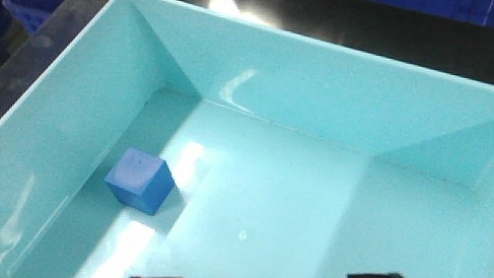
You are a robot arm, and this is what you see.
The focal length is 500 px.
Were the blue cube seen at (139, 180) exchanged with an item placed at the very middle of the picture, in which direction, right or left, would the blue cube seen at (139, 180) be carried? right
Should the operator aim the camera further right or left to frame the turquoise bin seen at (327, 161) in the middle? right
